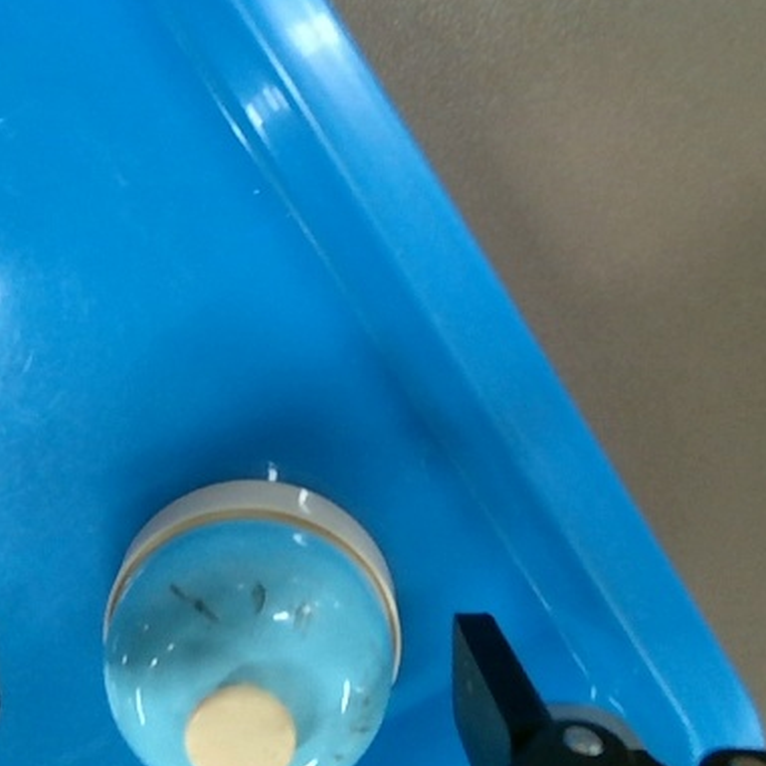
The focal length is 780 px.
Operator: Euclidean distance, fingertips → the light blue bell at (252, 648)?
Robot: ~2.4 cm
